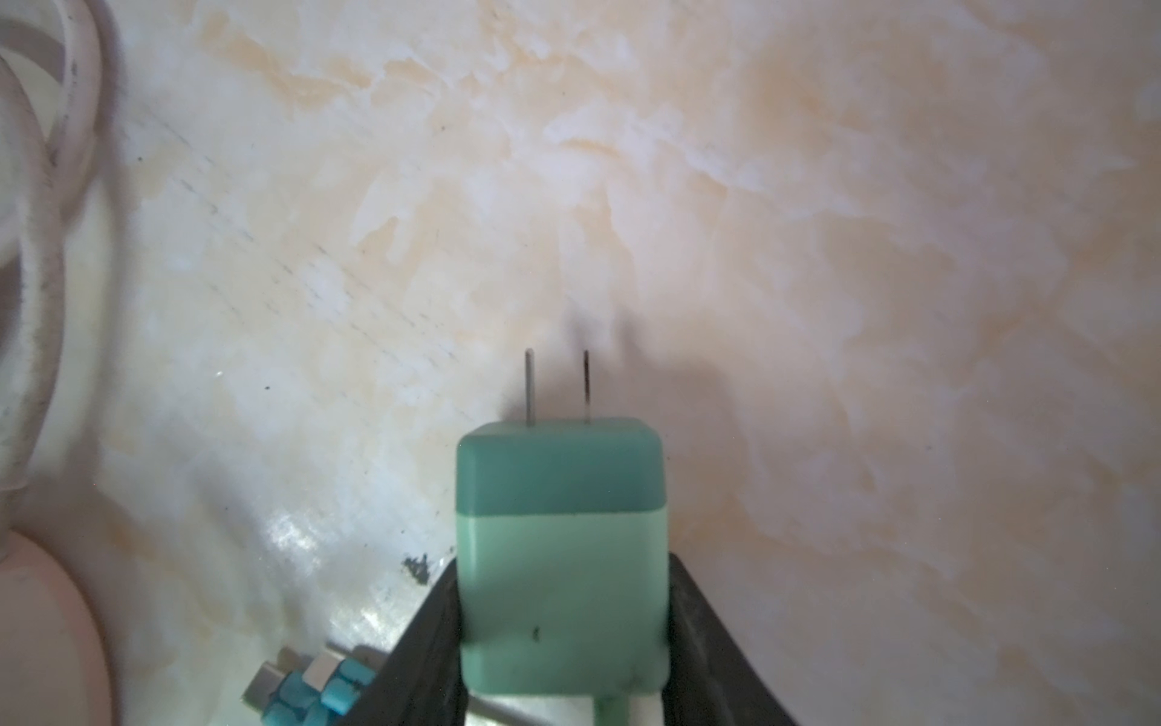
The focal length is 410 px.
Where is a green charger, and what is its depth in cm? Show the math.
Pixel: (562, 518)
Edges: (457, 537), (667, 534)
Span in the image = √((667 - 457)² + (537 - 534)²) = 210 px
Real span ≈ 4.0 cm
Depth = focal length · real span / span in the image = 410 · 4.0 / 210 = 7.8 cm
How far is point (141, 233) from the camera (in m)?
0.12
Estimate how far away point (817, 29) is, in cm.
10.6
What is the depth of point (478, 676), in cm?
7.6
